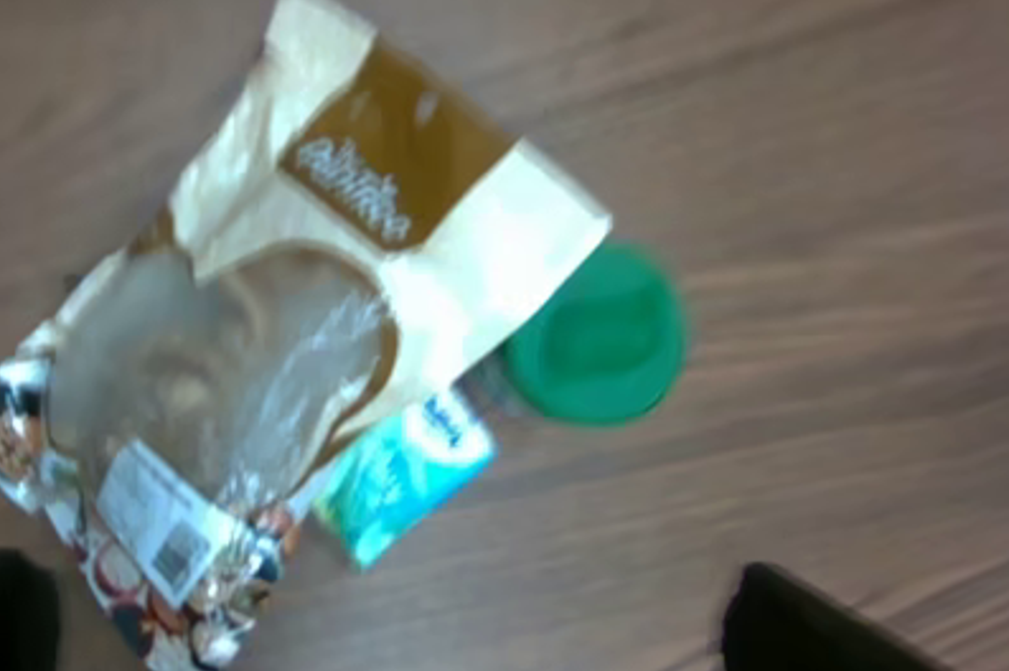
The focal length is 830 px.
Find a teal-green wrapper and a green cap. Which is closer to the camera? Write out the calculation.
Teal-green wrapper: pixel (423, 453), depth ≈ 32.4 cm
Green cap: pixel (593, 354), depth ≈ 28.1 cm
Comparison: 28.1 < 32.4
Answer: green cap
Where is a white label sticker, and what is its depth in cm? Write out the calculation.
Pixel: (174, 529)
Endpoints: (108, 475), (208, 565)
Span in the image = √((208 − 108)² + (565 − 475)²) = 135 px
Actual span ≈ 4.8 cm
Distance = focal length × actual span / span in the image = 830 × 4.8 / 135 = 29.5 cm
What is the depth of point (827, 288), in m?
0.390
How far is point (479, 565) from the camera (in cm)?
35.5
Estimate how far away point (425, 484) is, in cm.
32.3
